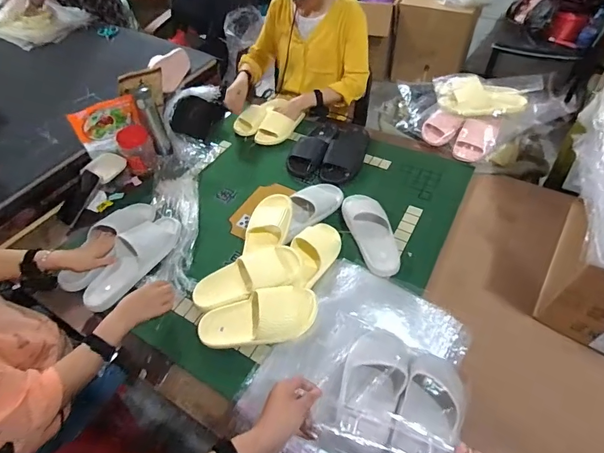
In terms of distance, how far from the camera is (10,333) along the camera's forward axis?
2.204 ft

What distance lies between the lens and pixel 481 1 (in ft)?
6.207

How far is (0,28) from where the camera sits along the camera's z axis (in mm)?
1379

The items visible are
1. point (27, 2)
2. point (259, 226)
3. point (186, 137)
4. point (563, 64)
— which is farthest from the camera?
point (563, 64)

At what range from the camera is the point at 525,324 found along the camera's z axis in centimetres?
79.5

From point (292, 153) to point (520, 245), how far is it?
0.645 metres

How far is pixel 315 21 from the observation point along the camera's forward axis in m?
1.182

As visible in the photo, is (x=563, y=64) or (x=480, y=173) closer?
(x=480, y=173)

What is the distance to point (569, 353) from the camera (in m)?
0.774

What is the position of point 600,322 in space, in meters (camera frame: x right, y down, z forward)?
(0.536, 0.172, 0.666)

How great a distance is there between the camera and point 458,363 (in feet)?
2.438

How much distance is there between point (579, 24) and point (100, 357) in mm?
2362

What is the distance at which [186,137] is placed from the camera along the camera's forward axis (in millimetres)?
1193

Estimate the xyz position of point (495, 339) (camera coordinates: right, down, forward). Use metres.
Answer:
(0.406, 0.237, 0.784)

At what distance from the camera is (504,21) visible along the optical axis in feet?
6.483

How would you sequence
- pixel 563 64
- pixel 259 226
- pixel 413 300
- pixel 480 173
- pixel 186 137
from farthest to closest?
pixel 563 64, pixel 186 137, pixel 480 173, pixel 259 226, pixel 413 300

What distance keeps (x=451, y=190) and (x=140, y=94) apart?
891mm

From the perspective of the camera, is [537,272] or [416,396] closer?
[416,396]

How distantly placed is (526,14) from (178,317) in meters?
2.134

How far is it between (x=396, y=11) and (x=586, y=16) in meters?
0.926

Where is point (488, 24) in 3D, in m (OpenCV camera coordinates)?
(1.084, -1.176, 2.076)

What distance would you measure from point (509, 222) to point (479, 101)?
1.202ft

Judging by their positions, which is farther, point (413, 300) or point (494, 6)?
point (494, 6)
